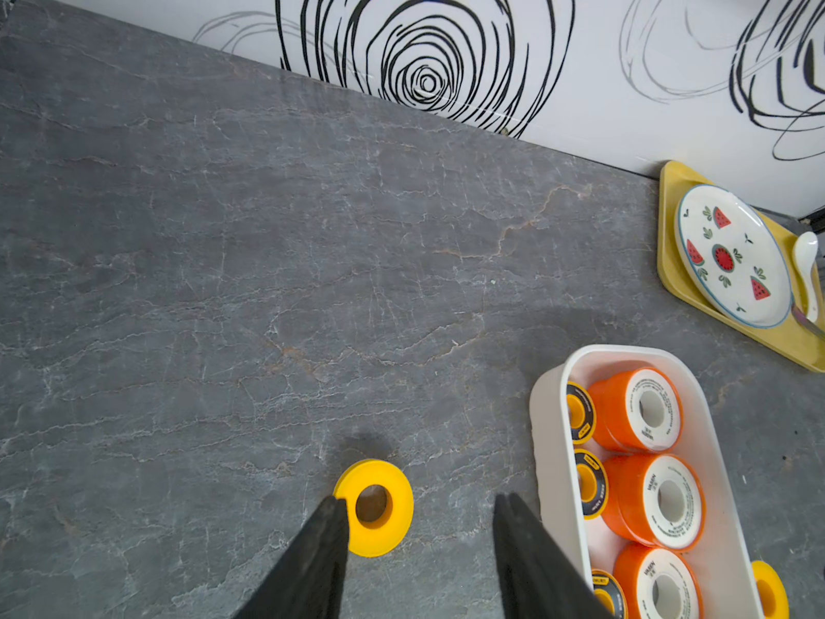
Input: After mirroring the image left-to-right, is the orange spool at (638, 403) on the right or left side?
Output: left
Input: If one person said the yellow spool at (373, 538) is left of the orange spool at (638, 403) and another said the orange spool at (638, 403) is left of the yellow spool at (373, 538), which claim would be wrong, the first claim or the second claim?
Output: the second claim
